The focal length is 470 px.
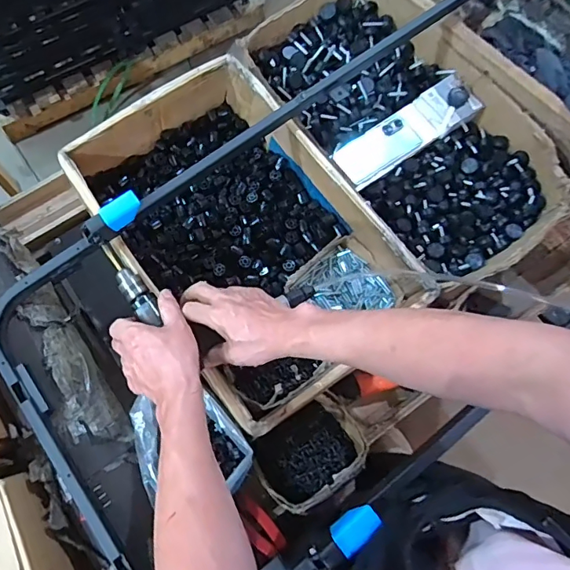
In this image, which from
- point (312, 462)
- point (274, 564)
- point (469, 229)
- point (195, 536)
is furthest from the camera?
point (469, 229)

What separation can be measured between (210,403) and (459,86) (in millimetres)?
707

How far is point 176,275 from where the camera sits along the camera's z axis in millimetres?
779

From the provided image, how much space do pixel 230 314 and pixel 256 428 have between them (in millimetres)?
161

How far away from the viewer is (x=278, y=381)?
0.762 metres

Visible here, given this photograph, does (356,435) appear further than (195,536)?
Yes

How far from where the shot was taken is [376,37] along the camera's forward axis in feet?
3.054

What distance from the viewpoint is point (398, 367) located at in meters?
0.499

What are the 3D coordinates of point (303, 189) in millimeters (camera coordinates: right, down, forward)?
(27, -174, 850)

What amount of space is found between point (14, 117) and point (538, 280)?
160.9 cm

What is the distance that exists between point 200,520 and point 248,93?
2.175ft

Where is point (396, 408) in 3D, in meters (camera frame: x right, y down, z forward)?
(0.181, 0.206, 0.853)

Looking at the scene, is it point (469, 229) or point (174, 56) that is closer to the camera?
point (469, 229)

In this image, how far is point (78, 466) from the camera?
574 millimetres

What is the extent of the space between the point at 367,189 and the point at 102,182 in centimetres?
47.2

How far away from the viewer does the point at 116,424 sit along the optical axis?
62.1 centimetres

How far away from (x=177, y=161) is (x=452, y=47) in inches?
21.55

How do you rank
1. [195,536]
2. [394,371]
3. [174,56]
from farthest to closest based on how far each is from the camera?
[174,56] → [394,371] → [195,536]

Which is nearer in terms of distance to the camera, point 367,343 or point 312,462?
point 367,343

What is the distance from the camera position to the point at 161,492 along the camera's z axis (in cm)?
47.2

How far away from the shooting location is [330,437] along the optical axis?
80.5 cm

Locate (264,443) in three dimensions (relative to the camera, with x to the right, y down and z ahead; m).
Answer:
(-0.039, 0.253, 0.781)

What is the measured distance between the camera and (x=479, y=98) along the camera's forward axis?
90.2cm
